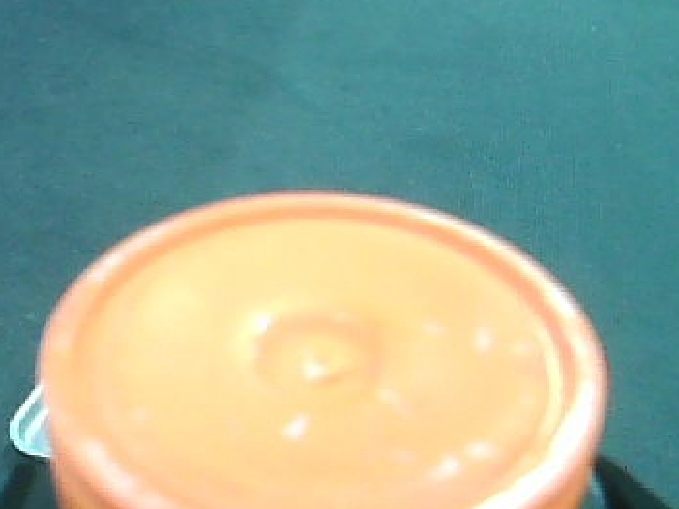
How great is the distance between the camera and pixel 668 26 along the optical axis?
0.849 m

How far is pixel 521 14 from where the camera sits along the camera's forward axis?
84.7 centimetres

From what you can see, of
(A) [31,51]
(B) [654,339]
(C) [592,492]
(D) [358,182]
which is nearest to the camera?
(C) [592,492]

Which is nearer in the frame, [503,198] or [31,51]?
[503,198]

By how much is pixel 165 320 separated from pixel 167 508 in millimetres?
19

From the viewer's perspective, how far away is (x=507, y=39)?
2.643 ft

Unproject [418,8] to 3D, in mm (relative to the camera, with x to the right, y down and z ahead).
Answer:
(69, -215, 844)

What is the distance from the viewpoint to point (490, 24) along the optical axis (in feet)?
2.717

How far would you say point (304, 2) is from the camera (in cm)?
83.9

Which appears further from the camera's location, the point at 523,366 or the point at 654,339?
the point at 654,339

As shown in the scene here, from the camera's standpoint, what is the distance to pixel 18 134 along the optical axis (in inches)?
24.83

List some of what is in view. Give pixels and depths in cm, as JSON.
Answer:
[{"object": "orange capacitor", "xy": [318, 415], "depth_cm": 7.3}]

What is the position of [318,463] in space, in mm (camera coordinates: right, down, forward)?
(-2, 15, 70)

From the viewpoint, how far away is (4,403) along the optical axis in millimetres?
438

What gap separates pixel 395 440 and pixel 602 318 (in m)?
0.474

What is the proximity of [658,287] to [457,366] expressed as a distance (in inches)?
19.82

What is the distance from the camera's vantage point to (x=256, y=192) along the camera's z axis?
59.7 cm

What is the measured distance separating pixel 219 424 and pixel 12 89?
2.162 feet
